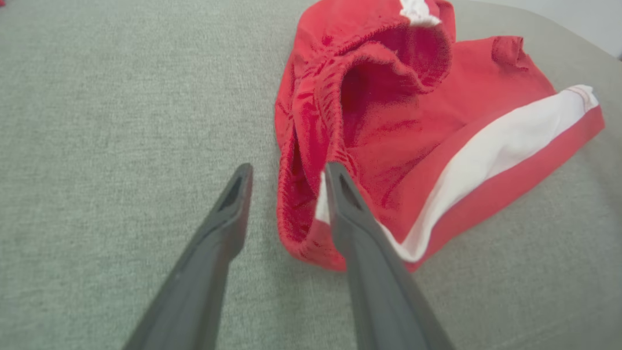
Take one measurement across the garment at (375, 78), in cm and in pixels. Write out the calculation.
Physical size ≈ 19.5 cm
Edges: (321, 0), (477, 223)
Size in the image = √((477 - 321)² + (223 - 0)²) = 272 px
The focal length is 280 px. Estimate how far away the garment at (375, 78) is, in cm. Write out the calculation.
Distance from the camera = focal length × physical size / size in the image = 280 × 19.5 / 272 = 20.1 cm
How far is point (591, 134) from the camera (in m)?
0.235
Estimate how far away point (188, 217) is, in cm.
13.5
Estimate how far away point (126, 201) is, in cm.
13.4
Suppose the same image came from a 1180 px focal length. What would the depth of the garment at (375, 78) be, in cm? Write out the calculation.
Distance from the camera = focal length × physical size / size in the image = 1180 × 19.5 / 272 = 84.6 cm
